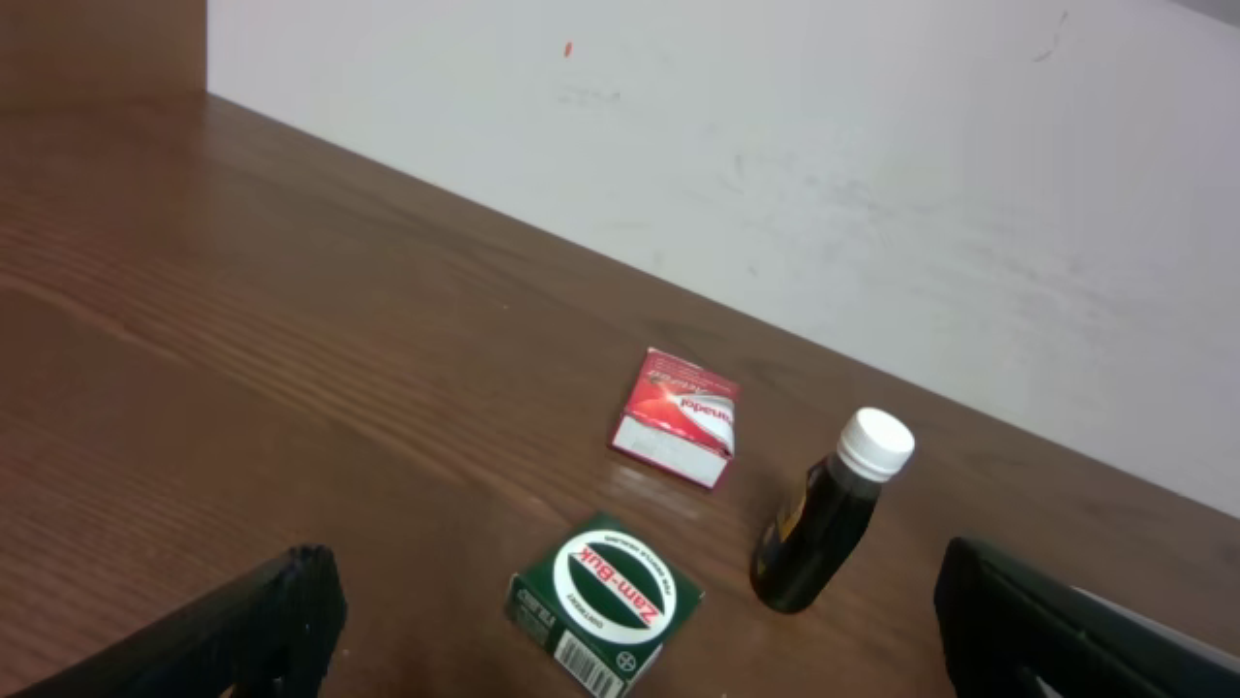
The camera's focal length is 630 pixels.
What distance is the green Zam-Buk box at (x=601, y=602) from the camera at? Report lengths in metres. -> 0.257 m
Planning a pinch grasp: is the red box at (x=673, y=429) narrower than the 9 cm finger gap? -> yep
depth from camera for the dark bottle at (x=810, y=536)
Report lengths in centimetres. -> 29.9 cm
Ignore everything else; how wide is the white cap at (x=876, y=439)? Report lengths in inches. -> 1.1 in
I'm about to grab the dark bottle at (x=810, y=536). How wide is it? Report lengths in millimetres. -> 33 mm
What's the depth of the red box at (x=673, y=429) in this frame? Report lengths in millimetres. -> 366 mm
